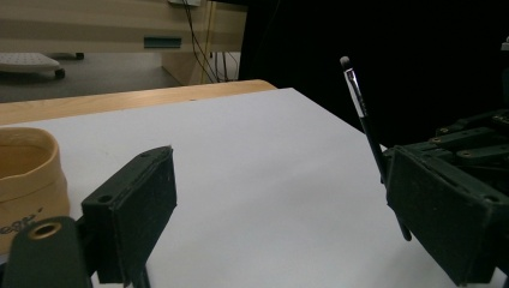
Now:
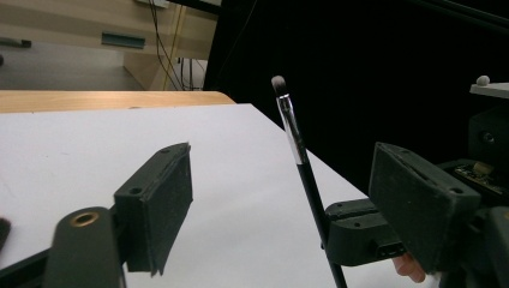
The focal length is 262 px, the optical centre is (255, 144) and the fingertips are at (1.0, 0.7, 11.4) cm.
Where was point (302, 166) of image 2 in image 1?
[365, 119]
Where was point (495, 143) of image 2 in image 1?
out of view
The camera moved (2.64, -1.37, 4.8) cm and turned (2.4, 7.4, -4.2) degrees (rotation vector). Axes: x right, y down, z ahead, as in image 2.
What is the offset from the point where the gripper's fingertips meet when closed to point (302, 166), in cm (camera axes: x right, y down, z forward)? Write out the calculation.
Same point in image 1: (365, 119)
Lens distortion: small
With the camera's turn undone = (365, 119) rotated by (-2.4, -7.4, 4.2) degrees = (328, 137)
Parallax in y = 137 - 166 = -29 px
Pixels from centre = 137 - 144 = -7 px
Depth = (focal length * move down - pixels from centre * move ahead) / parallax = (262 * (-1.37) - (-7) * 4.8) / (-29) = (-358.94 - (-33.6)) / (-29) = -325.34 / (-29) = 11.2 cm
Right of the camera = (x - centre x) * depth / focal length = (302 - 255) * 11.2 / 262 = 2.0 cm
Down from the camera = (y - centre y) * depth / focal length = (166 - 144) * 11.2 / 262 = 0.9 cm
Offset = (right, down, depth) - fingertips = (2.0, 0.9, 11.2) - (1.0, 0.7, 11.4) = (1.0, 0.2, -0.2) cm
Between the fingers? yes
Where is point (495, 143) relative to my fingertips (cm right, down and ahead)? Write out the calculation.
Same point in image 1: out of view, so can't triangulate
Depth ≈ 15.5 cm
Right of the camera ≈ 14.4 cm
Down from the camera ≈ -0.1 cm
Offset = (right, down, depth) - fingertips = (14.4, -0.1, 15.5) - (1.0, 0.7, 11.4) = (13.4, -0.8, 4.1) cm
Between the fingers? no
